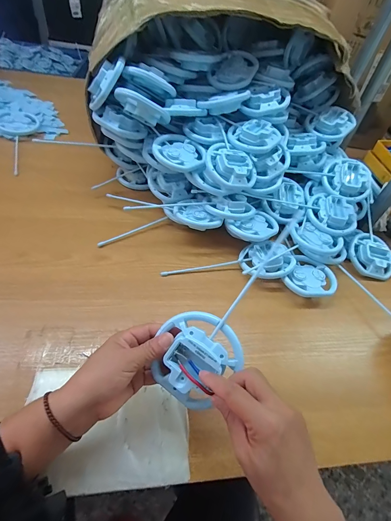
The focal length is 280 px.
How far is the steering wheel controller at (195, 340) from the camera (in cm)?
31.6
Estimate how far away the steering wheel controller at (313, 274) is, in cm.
53.9
